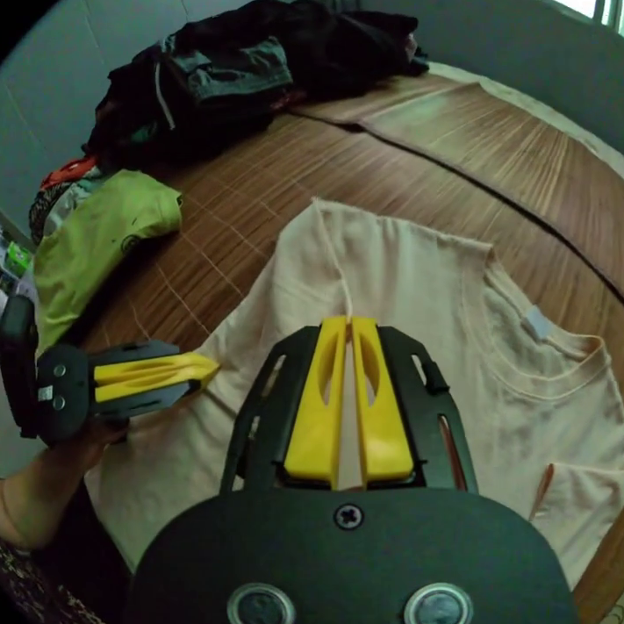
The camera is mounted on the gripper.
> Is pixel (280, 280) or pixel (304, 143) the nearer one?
pixel (280, 280)
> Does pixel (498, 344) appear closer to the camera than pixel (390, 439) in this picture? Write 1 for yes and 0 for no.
0
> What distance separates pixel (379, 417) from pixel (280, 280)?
Best guess: 20 centimeters.
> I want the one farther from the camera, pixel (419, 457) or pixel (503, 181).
It's pixel (503, 181).
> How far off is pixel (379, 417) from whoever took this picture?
It's about 7 centimeters away.
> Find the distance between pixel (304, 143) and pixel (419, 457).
Approximately 47 centimeters.
